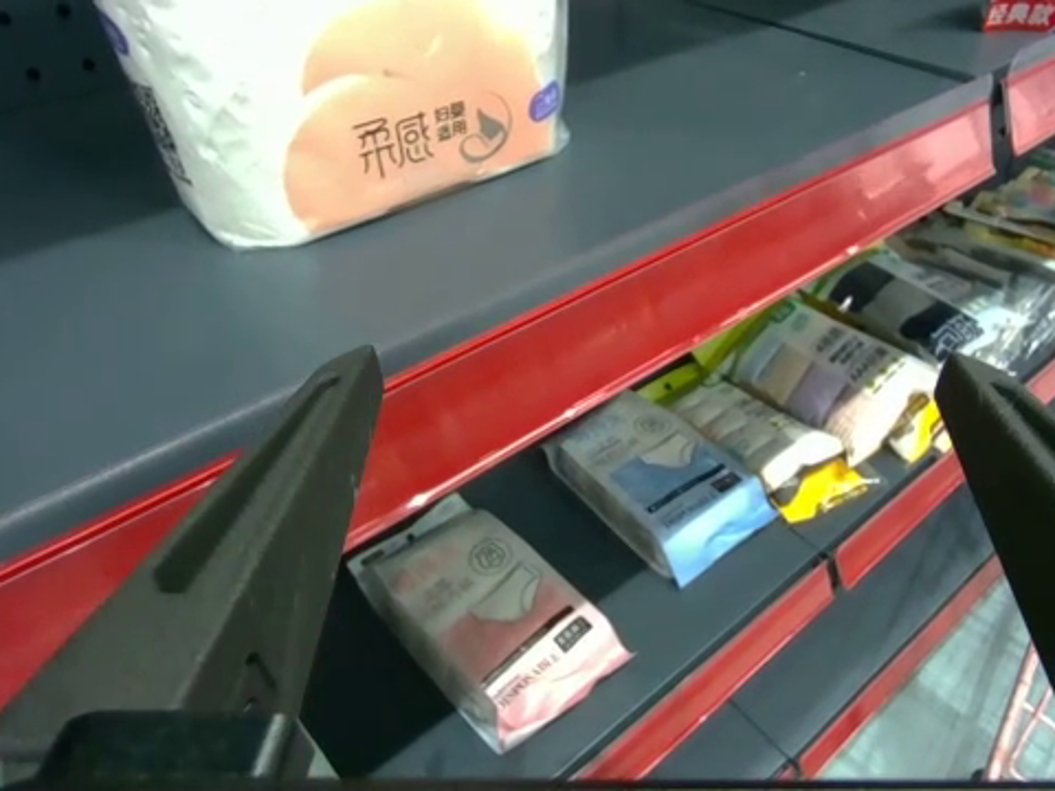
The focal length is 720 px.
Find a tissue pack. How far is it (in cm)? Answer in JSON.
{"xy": [662, 484], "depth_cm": 67.5}
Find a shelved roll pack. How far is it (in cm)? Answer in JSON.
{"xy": [335, 108], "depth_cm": 24.6}
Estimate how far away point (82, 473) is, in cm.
18.8
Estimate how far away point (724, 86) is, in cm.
37.9
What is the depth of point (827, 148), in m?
0.31
